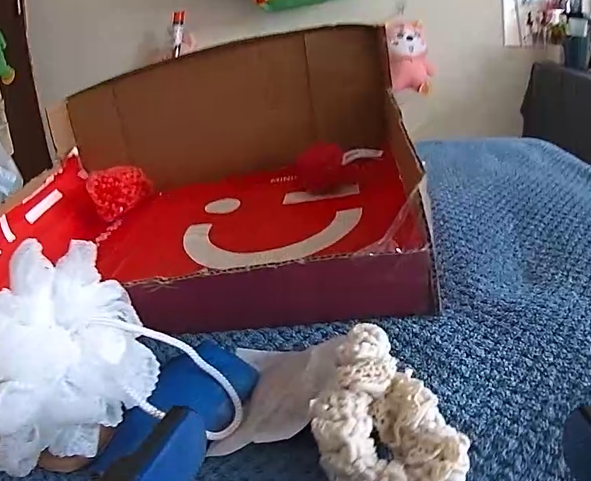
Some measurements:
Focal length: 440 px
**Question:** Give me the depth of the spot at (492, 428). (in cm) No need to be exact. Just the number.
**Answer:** 13

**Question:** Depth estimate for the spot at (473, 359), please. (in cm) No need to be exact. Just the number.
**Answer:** 17

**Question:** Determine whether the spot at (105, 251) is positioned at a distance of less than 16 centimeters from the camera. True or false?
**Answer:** False.

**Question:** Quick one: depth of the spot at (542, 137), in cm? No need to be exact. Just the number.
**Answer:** 115

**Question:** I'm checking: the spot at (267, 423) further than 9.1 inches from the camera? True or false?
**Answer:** False.

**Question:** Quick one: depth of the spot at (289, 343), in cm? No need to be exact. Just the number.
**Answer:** 20

